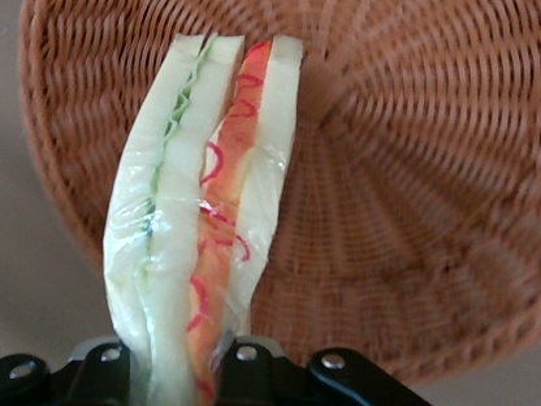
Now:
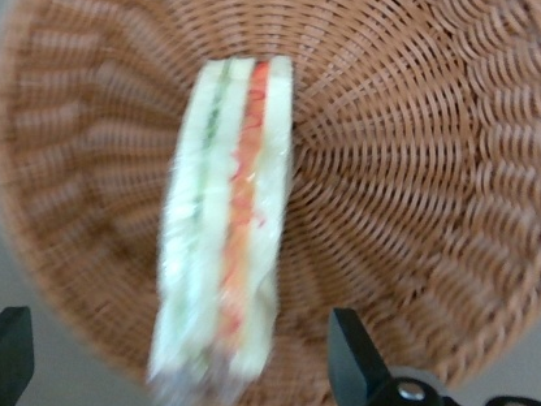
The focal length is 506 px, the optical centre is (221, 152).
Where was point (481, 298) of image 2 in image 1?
[521, 283]
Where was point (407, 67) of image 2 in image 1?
[485, 19]
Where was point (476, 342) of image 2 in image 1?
[509, 327]
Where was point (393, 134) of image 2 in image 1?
[455, 94]
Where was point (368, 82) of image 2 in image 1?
[438, 30]
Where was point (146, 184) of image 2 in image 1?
hidden
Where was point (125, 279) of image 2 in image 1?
hidden
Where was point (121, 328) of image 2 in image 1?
hidden
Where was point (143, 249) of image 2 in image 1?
hidden
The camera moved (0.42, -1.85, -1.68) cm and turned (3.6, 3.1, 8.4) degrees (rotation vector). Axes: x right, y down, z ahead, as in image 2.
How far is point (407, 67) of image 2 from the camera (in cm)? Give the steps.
Match in image 1: (485, 19)
Lens distortion: small
Without the rotation = (485, 19) rotated by (-3.6, -3.1, -8.4) degrees = (428, 22)
Parallax in y = 22 - 67 = -45 px
Pixels from centre = 22 - 152 = -130 px
Depth = (focal length * move down - pixels from centre * move ahead) / parallax = (506 * (-1.85) - (-130) * (-1.68)) / (-45) = (-936.1 - 218.4) / (-45) = -1154.5 / (-45) = 25.7 cm
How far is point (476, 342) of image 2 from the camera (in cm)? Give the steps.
Match in image 1: (509, 327)
Lens distortion: small
Without the rotation = (509, 327) rotated by (-3.6, -3.1, -8.4) degrees = (504, 315)
Parallax in x = 504 - 476 = 28 px
Pixels from centre = 504 - 221 = 283 px
Depth = (focal length * move right - pixels from centre * move ahead) / parallax = (506 * 0.42 - 283 * (-1.68)) / 28 = (212.52 - (-475.44)) / 28 = 687.96 / 28 = 24.6 cm
